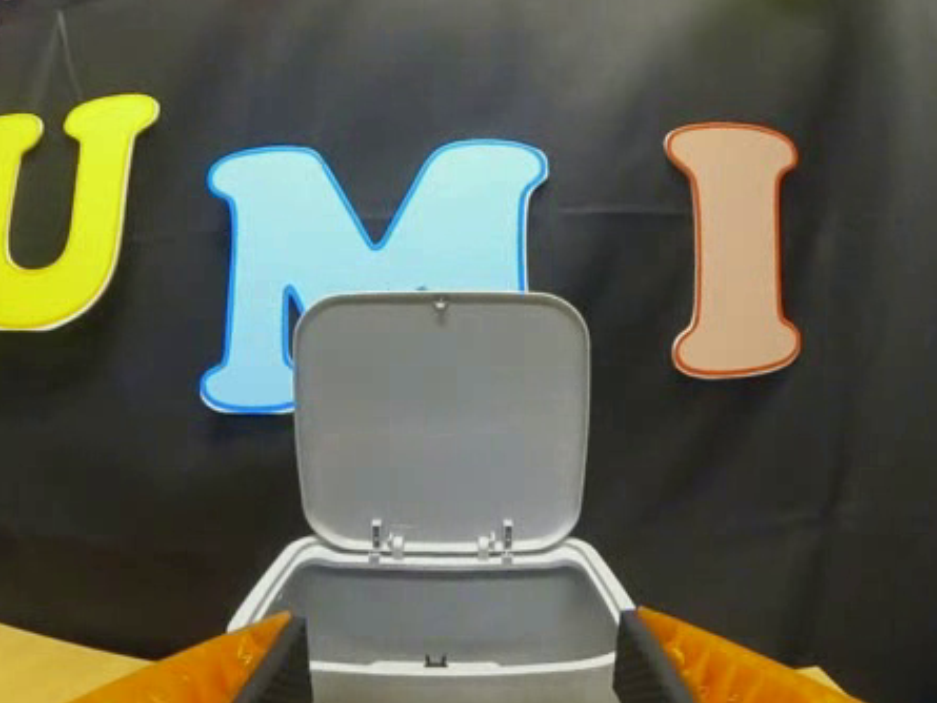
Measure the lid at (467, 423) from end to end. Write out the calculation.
Actual size ≈ 19.2 cm
Endpoints: (293, 423), (586, 423)
Size in the image = 586 - 293 = 293 px
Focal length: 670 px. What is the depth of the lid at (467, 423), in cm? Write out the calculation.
Depth = focal length * actual size / size in the image = 670 * 19.2 / 293 = 43.9 cm
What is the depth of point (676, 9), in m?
0.659
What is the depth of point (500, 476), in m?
0.434
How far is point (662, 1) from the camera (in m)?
0.660
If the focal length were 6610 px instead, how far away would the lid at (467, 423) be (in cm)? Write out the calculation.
Depth = focal length * actual size / size in the image = 6610 * 19.2 / 293 = 433.1 cm
